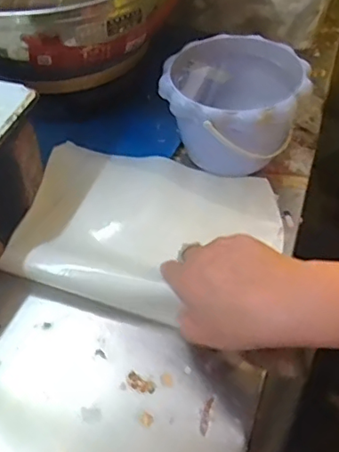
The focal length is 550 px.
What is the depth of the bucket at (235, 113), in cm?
64.1
